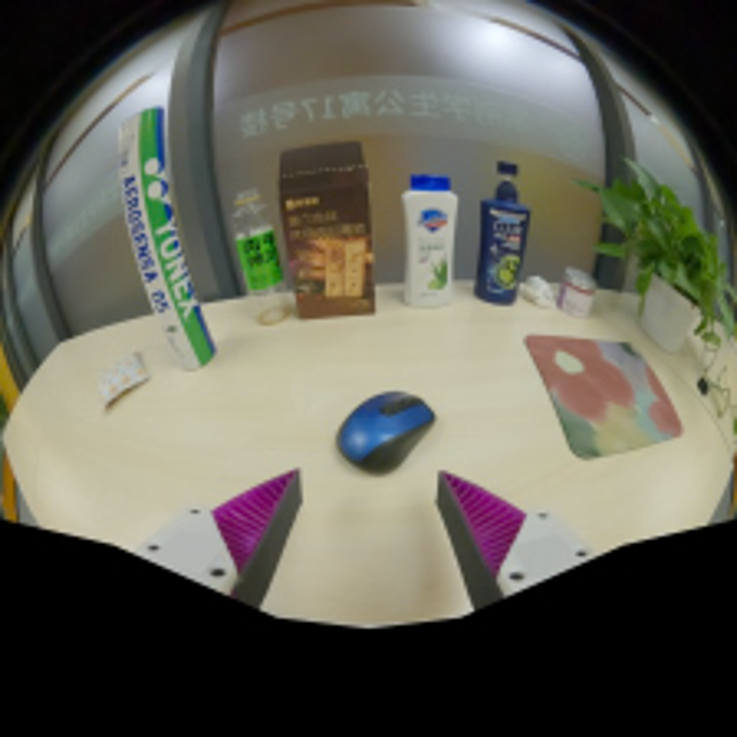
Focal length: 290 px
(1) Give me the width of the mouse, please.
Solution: 5.4 cm.
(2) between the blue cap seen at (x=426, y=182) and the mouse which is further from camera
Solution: The blue cap.
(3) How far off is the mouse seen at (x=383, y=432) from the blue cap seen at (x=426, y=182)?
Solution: 32.0 cm.
